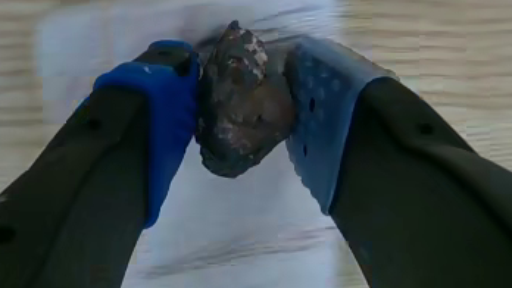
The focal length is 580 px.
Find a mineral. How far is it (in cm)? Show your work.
Position in the image: (236, 85)
Endpoints: (199, 97), (293, 102)
Span in pixels = sqrt((293 - 199)^2 + (102 - 97)^2) = 94 px
Real span: about 2.3 cm
Distance from the camera = focal length * real span / span in pixels = 580 * 2.3 / 94 = 14.2 cm
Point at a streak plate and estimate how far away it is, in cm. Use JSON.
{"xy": [99, 33], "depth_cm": 12.8}
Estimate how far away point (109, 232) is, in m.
0.104
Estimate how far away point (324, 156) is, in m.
0.132
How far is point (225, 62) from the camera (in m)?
0.141
